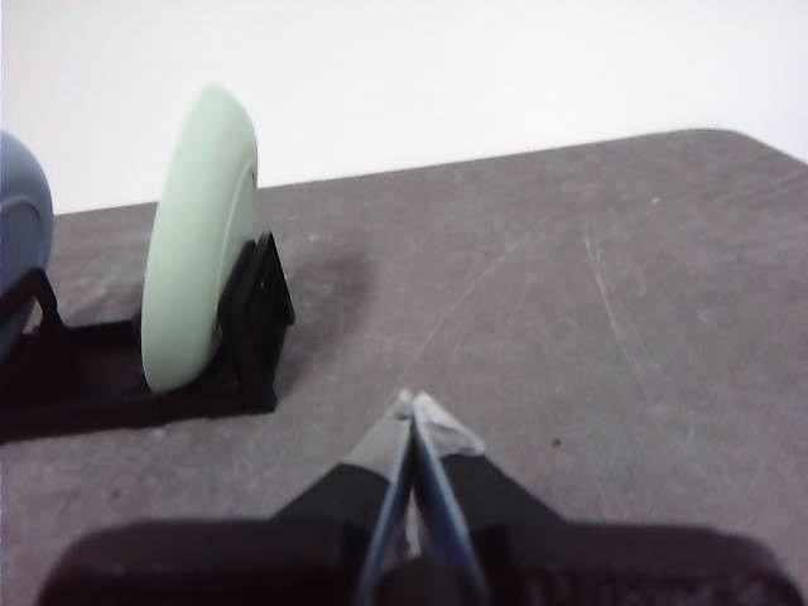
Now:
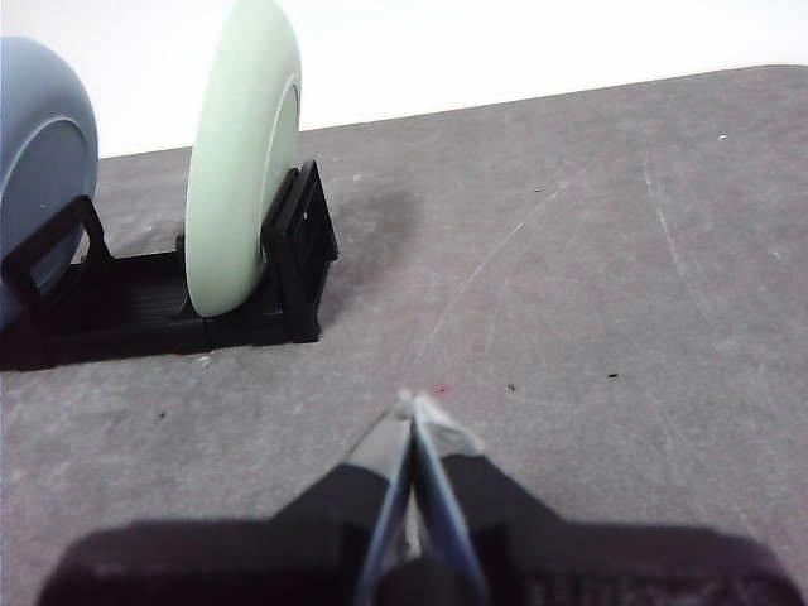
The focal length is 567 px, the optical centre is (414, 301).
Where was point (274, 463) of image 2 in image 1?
hidden
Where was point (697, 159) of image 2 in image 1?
[632, 223]
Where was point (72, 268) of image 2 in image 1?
[24, 338]
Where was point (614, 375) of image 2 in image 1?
[557, 443]
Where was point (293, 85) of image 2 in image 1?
[250, 170]
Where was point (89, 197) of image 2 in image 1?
[42, 269]
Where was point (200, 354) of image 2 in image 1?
[154, 428]
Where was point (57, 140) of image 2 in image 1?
[13, 219]
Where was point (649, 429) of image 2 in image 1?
[590, 498]
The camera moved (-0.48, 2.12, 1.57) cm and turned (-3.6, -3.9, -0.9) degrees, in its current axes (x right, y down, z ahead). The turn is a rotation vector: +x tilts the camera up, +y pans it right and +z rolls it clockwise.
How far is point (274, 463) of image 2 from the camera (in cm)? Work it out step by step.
Match in image 1: hidden, so can't triangulate
Estimated depth ≈ 28.4 cm
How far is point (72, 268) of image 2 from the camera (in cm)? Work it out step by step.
Match in image 1: (24, 338)
Lens distortion: small
With the camera's turn undone = (24, 338) rotated by (3.6, 3.9, 0.9) degrees = (79, 296)
Parallax in y = 296 - 268 = 28 px
Pixels from centre = 296 - 301 = -5 px
Depth = (focal length * move down - pixels from centre * move ahead) / parallax = (567 * 2.12 - (-5) * 1.57) / 28 = (1202.04 - (-7.85)) / 28 = 1209.89 / 28 = 43.2 cm
